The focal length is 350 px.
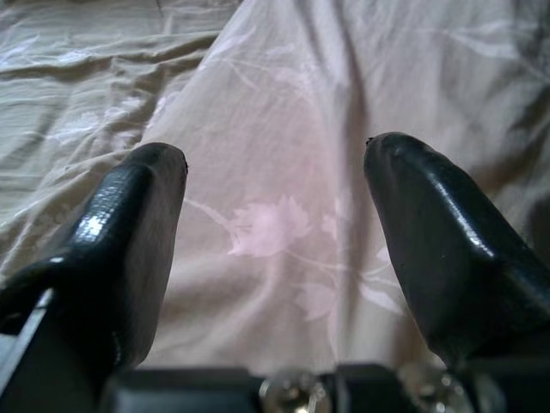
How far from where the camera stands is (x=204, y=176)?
0.820 ft

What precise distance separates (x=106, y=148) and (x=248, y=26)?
0.22 meters

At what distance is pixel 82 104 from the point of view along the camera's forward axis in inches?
17.74

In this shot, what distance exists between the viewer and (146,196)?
64mm

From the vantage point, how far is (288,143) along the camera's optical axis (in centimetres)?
25.3

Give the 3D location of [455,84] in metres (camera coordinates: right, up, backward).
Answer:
(0.138, 0.091, -0.258)

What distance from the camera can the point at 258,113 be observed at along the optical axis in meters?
0.28

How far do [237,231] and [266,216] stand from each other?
0.02 meters

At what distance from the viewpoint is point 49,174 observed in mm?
389

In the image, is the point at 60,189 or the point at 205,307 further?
the point at 60,189

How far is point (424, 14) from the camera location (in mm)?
313

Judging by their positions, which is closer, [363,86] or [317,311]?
[317,311]

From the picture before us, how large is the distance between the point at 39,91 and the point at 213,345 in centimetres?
47.4

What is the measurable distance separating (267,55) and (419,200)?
283 millimetres

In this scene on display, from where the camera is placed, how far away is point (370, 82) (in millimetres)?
273

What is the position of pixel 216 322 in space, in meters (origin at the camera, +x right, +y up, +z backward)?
(-0.033, -0.065, -0.186)

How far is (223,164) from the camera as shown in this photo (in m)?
0.25

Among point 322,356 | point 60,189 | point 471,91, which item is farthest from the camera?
point 60,189

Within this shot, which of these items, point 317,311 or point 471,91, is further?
point 471,91

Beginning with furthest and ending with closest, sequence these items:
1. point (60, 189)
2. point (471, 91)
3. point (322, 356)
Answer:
point (60, 189) → point (471, 91) → point (322, 356)

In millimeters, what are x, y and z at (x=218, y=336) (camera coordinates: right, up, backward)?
(-31, -72, -182)

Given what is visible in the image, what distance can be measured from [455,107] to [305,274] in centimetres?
16.6

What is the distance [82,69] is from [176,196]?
1.657 feet
